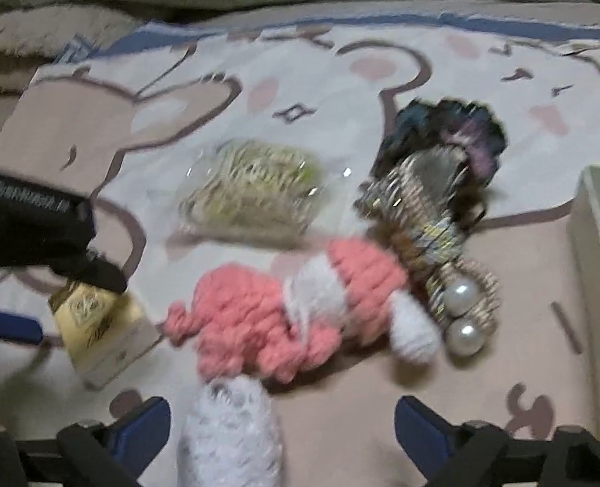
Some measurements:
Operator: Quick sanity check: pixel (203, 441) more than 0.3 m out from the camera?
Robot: No.
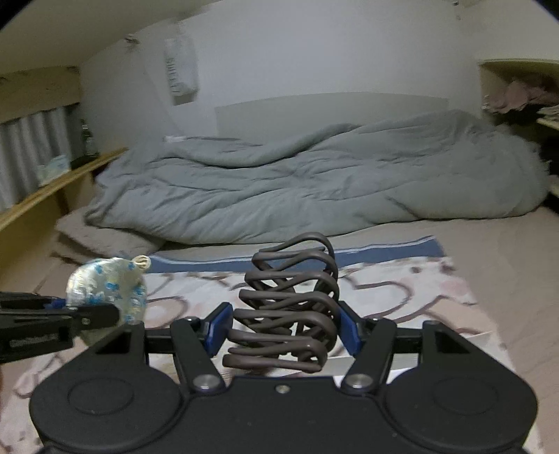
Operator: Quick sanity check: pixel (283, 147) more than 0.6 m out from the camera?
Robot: Yes.
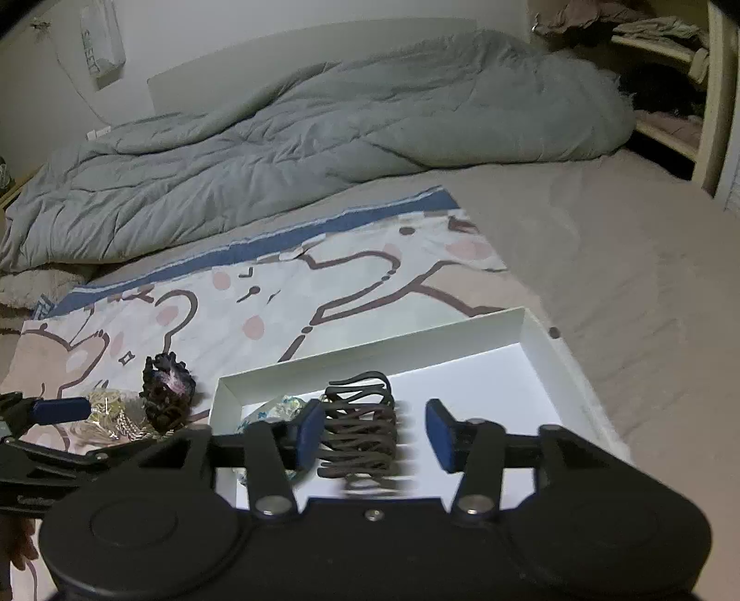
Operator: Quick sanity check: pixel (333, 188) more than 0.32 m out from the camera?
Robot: Yes.
